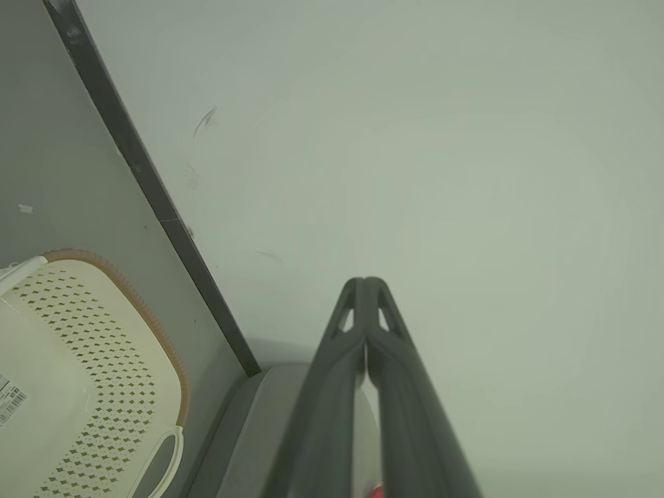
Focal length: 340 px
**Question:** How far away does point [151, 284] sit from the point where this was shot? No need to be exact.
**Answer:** 63 centimetres.

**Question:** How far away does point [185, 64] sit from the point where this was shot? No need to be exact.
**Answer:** 48 centimetres.

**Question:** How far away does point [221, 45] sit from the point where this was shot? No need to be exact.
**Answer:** 45 centimetres.

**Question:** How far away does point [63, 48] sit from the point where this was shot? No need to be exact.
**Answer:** 48 centimetres.

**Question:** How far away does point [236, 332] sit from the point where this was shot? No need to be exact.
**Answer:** 81 centimetres.

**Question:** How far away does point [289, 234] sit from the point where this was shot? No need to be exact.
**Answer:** 63 centimetres.

